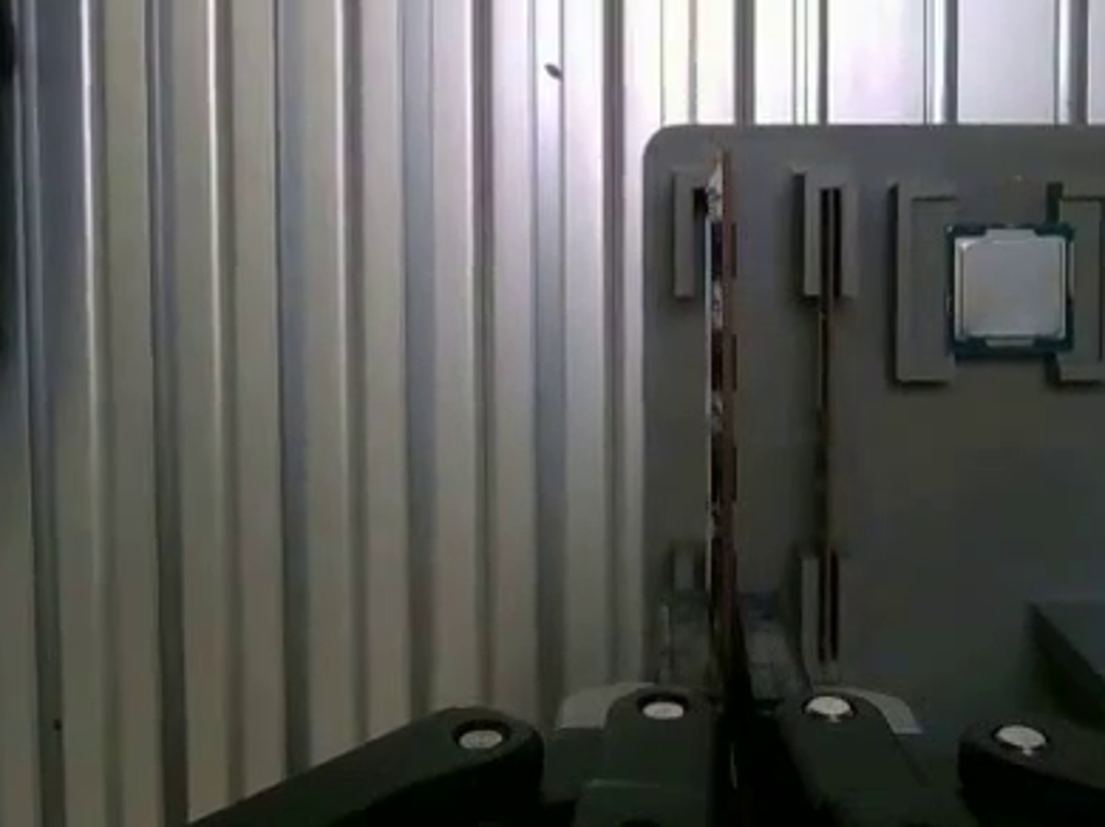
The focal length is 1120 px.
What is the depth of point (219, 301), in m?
0.34
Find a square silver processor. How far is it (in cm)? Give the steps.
Position in the image: (1012, 273)
Endpoints: (1011, 227), (1011, 346)
Size in pixels = 346 - 227 = 119 px
Actual size: about 3.4 cm
Depth = focal length * actual size / size in pixels = 1120 * 3.4 / 119 = 32.0 cm
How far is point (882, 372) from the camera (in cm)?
33.5
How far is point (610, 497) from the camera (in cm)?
34.4
